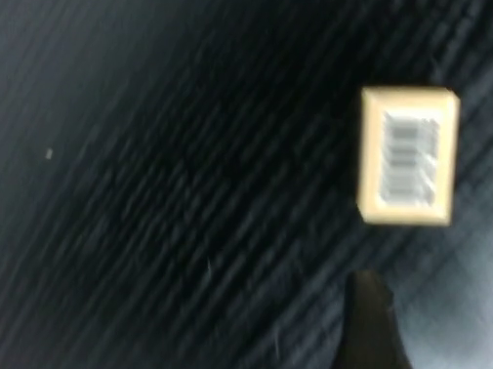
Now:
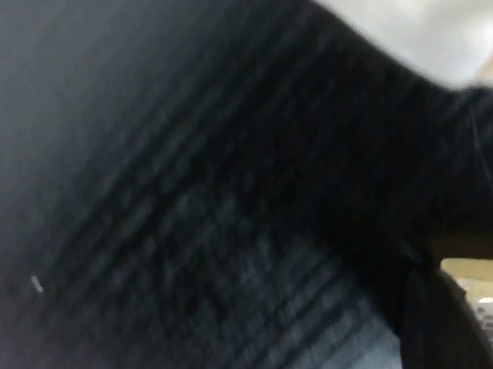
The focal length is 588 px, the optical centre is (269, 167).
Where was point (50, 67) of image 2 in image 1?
[43, 0]
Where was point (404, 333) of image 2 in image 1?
on the gripper
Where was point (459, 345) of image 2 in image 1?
on the gripper
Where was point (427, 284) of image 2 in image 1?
on the gripper
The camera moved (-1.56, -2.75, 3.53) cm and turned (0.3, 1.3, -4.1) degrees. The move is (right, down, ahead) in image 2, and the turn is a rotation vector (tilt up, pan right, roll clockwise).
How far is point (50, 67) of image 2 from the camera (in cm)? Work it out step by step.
Match in image 1: (43, 0)
Lens distortion: small
Corrected for the turn = (43, 0) rotated by (-0.3, -1.3, 4.1) degrees = (40, -14)
Parallax in y = -14 - 67 = -81 px
Pixels from centre = -14 - 167 = -181 px
Depth = (focal length * move down - pixels from centre * move ahead) / parallax = (588 * (-2.75) - (-181) * 3.53) / (-81) = (-1617 - (-638.93)) / (-81) = -978.07 / (-81) = 12.1 cm
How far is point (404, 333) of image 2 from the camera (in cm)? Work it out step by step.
Match in image 1: it moves with the camera, so can't triangulate
Depth ≈ 11.1 cm
